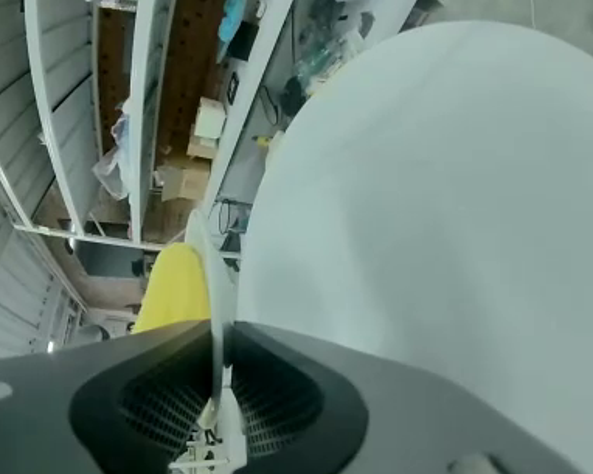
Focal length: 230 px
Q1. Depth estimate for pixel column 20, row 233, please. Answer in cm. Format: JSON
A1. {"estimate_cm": 161.8}

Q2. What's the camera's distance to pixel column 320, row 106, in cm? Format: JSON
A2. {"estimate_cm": 25.1}

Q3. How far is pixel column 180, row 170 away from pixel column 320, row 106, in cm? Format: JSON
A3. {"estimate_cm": 99.9}

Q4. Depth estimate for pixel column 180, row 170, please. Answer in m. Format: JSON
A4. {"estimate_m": 1.032}

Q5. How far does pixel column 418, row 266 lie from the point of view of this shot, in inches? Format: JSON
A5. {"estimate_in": 6.1}

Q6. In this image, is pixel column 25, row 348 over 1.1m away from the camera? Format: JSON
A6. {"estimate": true}

